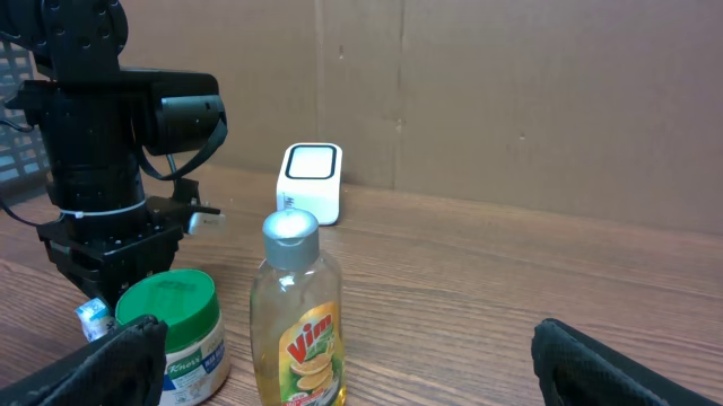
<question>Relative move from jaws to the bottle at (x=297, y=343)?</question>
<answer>Roughly 37 mm left, 98 mm down and 93 mm forward.</answer>
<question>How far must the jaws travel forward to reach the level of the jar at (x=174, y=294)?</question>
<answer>Still 140 mm.</answer>
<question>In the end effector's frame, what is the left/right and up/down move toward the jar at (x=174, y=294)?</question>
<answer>The sideways and vertical offset from the gripper's axis to the jar at (x=174, y=294) is 135 mm left and 101 mm down.</answer>
